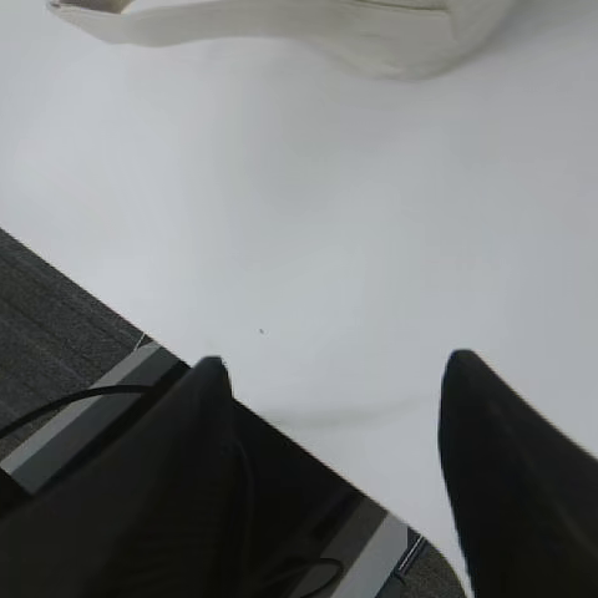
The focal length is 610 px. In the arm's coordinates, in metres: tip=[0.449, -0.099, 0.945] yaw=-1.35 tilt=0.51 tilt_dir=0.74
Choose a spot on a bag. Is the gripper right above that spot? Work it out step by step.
Bag: at (391, 37)
Going straight down, the gripper lands at: (426, 333)
Gap right in the image ≈ -0.010 m
Gap up in the image ≈ 0.122 m
Image right, in the arm's axes = (cos(yaw), sin(yaw)) = (cos(-1.35), sin(-1.35)) = (0.219, -0.976)
Image up, in the arm's axes = (-sin(yaw), cos(yaw)) = (0.976, 0.219)
Move = gap right × image right + gap up × image up = -0.010 × (0.219, -0.976) + 0.122 × (0.976, 0.219) = (0.117, 0.036) m
Goal = tip + move = (0.449, -0.099) + (0.117, 0.036) = (0.566, -0.063) m
Distance to move = √(0.117² + 0.036²) = 0.122 m
Lined up (within 0.02 m)? 0.122 ≥ 0.02, so no
